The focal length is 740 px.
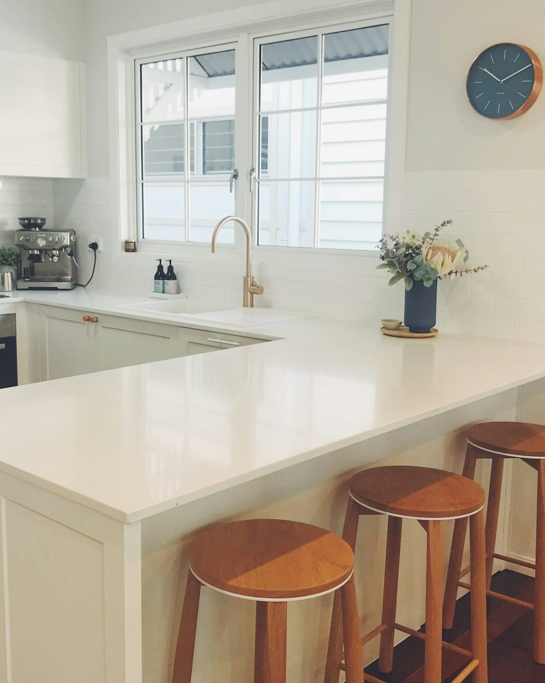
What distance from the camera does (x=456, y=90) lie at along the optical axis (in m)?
3.04

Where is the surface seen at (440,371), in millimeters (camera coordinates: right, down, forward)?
(525, 94, 2322)

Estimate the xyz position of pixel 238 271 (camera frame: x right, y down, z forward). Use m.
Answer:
(-0.18, -0.37, 3.92)

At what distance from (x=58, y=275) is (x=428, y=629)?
3329 mm

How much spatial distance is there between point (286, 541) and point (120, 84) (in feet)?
11.3

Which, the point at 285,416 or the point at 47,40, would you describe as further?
the point at 47,40

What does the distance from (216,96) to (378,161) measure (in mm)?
1107

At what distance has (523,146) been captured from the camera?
2.87 metres

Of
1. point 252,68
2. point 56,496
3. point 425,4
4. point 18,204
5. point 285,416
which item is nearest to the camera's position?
point 56,496

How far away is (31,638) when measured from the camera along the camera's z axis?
1436 millimetres

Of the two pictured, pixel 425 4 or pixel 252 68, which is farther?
pixel 252 68

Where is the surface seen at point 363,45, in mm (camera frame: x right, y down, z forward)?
(424, -1375, 3446)

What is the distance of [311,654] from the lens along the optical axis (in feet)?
7.03

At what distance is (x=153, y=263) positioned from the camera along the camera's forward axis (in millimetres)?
4329

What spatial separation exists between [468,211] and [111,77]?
7.94ft

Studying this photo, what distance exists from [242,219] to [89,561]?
2800 millimetres

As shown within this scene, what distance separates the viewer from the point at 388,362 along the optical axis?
2.45m

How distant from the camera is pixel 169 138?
434 cm

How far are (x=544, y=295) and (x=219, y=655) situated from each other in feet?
6.06

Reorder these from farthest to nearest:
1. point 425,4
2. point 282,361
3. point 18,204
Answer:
point 18,204
point 425,4
point 282,361

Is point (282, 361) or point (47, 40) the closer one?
point (282, 361)

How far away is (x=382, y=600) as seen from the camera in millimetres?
2379

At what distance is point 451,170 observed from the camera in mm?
3086
